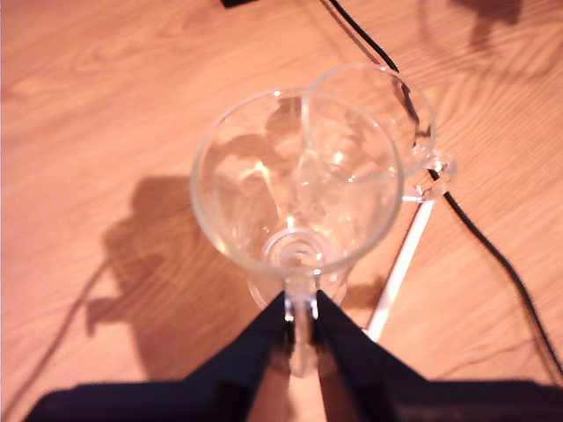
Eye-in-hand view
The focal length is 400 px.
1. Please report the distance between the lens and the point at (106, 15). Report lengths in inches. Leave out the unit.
12
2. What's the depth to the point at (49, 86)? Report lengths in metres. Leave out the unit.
0.29
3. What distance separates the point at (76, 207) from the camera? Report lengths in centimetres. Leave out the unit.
27
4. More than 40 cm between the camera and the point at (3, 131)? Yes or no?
No.
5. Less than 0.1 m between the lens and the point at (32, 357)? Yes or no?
No.
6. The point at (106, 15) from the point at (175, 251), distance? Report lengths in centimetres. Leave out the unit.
20
